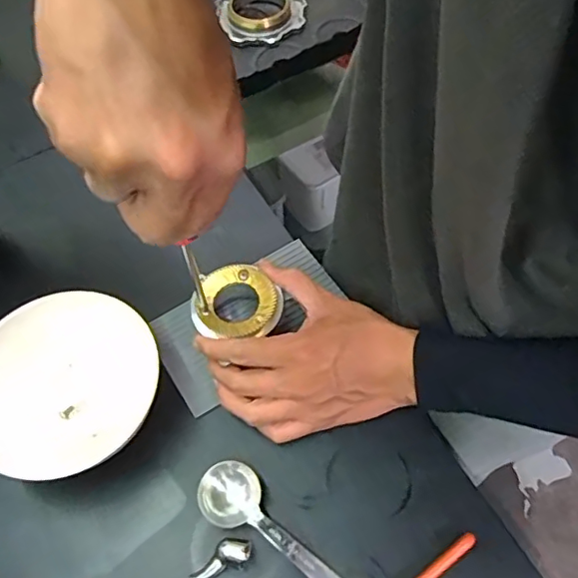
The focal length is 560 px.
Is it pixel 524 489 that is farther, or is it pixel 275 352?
pixel 524 489

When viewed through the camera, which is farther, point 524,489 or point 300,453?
point 524,489

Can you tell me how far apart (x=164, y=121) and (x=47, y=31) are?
51 millimetres

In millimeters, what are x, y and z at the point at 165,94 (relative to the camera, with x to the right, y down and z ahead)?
(-46, -72, 207)

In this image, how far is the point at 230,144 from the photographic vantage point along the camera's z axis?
0.740 ft

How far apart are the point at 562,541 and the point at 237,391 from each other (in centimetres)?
113.5

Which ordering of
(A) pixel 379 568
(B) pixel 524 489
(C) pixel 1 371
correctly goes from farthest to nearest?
1. (B) pixel 524 489
2. (C) pixel 1 371
3. (A) pixel 379 568

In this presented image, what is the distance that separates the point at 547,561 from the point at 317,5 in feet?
3.922

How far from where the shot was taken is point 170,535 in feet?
1.309

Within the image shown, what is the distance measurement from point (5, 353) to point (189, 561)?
0.684 ft

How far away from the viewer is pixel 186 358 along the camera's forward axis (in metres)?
0.467

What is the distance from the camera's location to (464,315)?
0.385m

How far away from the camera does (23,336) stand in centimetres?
43.8

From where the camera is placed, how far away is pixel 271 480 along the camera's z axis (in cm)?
41.9

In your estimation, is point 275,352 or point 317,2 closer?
point 275,352

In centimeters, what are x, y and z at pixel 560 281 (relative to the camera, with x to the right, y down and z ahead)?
(15.7, -0.5, 32.4)

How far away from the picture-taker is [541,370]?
38.5 centimetres

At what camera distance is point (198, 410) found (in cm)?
44.4

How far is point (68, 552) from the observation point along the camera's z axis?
1.290ft

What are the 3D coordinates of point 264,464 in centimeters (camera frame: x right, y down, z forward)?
(-1.9, 13.5, 42.3)

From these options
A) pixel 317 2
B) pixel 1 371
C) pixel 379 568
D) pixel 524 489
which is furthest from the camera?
pixel 524 489

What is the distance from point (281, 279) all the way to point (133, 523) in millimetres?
214

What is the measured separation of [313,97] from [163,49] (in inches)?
28.47
